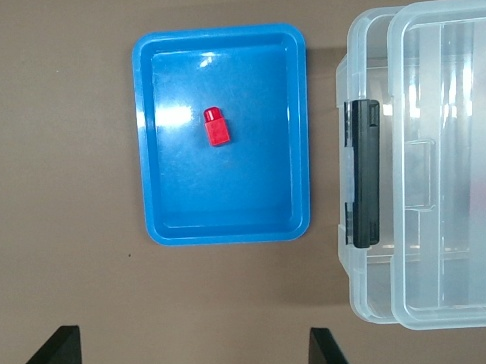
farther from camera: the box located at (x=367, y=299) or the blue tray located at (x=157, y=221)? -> the blue tray
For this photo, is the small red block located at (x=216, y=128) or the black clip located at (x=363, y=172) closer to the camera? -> the black clip
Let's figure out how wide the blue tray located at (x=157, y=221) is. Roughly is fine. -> 11 inches
